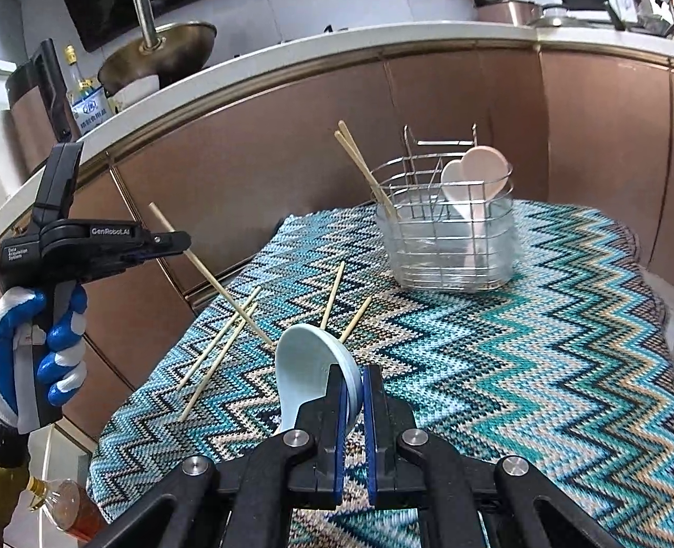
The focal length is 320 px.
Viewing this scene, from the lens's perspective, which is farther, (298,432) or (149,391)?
(149,391)

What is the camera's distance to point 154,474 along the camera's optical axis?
0.25 metres

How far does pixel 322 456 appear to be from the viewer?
7.3 centimetres

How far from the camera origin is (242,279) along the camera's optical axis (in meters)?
0.51

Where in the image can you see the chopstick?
(219, 287)

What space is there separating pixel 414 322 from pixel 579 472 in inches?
8.65

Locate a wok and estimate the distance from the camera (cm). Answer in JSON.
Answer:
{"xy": [158, 53], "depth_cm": 51.2}

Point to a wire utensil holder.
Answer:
[447,243]

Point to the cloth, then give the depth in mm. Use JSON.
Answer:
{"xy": [531, 354], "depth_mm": 248}

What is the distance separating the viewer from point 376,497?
0.06m

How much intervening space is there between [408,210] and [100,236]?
0.27 metres

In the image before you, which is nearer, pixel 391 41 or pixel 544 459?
pixel 544 459

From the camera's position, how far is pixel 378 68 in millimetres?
577

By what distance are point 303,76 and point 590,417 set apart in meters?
0.66

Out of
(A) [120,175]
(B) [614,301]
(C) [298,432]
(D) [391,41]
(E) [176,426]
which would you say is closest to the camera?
(C) [298,432]

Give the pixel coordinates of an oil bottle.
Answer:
[68, 506]

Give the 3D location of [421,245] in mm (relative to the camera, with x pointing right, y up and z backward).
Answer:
(85, 30, -321)

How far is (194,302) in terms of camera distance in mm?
636

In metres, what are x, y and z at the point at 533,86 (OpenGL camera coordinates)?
(0.595, 0.596, -0.747)

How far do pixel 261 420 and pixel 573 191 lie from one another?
113.3 cm

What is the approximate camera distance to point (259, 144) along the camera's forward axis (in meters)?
0.56

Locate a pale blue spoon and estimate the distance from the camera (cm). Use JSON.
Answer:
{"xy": [308, 359], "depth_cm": 13.1}

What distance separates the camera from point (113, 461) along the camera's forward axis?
10.64 inches
